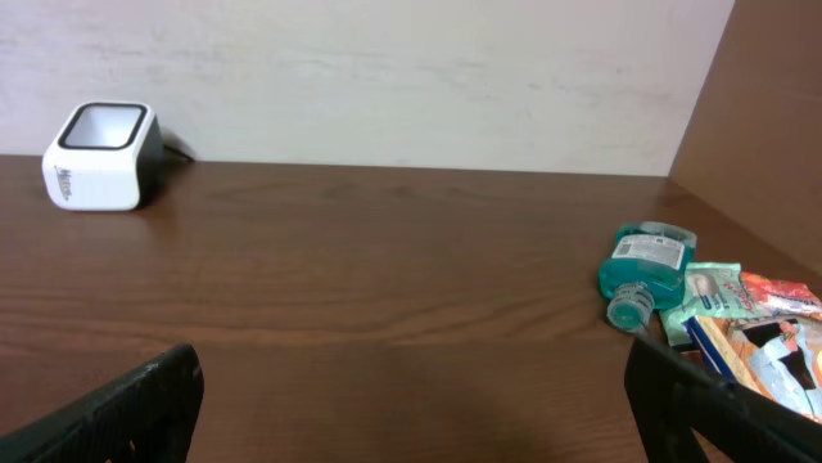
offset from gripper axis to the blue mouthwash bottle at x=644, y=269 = right: 21.6 cm, down: 12.1 cm
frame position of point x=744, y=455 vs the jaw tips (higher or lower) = lower
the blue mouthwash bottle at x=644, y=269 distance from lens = 38.2 cm
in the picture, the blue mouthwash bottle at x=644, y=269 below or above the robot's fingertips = above
